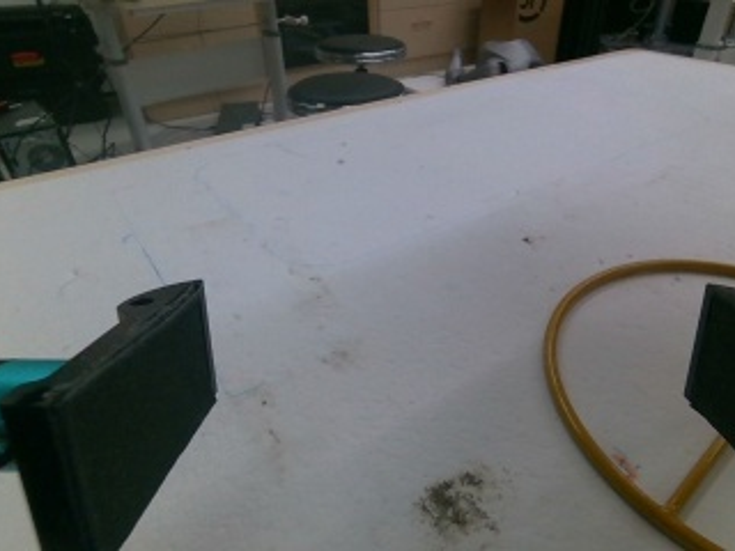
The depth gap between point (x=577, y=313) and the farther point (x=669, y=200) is eight centimetres.
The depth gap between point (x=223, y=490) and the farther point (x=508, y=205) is fourteen centimetres.
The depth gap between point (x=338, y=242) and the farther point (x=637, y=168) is six centimetres.
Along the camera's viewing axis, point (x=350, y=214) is twenty-nine centimetres out.
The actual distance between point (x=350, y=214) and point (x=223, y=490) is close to eighteen centimetres.
